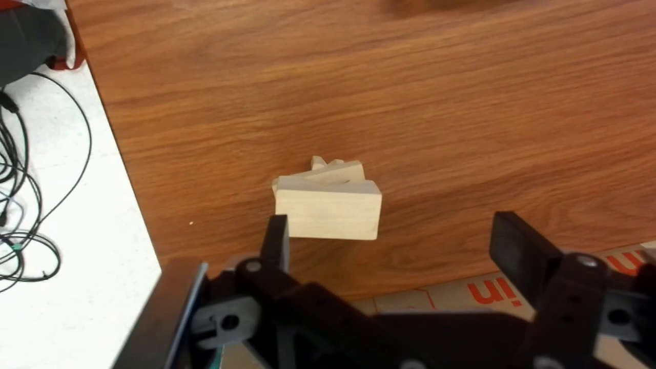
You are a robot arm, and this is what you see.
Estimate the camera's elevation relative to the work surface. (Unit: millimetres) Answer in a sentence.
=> The camera is at 271 mm.
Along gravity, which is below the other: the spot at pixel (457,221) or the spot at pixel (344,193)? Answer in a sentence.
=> The spot at pixel (457,221) is lower.
